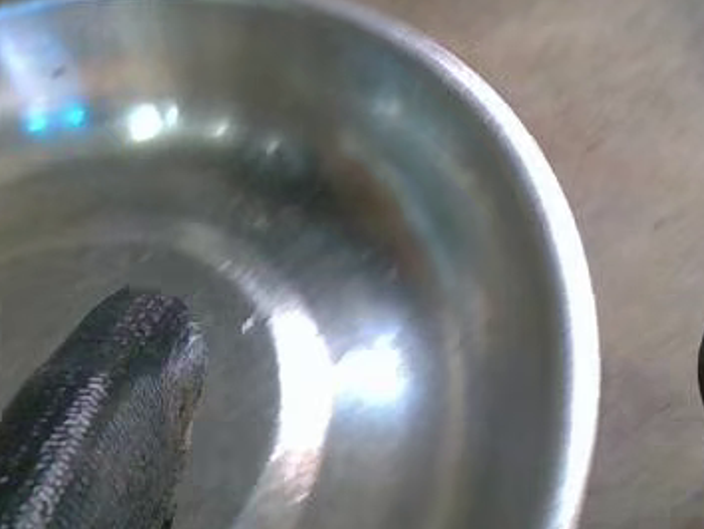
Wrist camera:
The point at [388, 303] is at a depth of 147 millimetres.
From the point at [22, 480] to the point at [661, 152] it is 139 millimetres.
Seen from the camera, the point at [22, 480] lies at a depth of 63 millimetres.
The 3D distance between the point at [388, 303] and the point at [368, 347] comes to 9 millimetres.
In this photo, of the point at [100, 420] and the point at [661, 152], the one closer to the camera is the point at [100, 420].
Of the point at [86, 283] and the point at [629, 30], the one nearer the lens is the point at [86, 283].
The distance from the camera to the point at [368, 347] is 143 millimetres.
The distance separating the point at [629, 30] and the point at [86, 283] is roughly 137 millimetres.
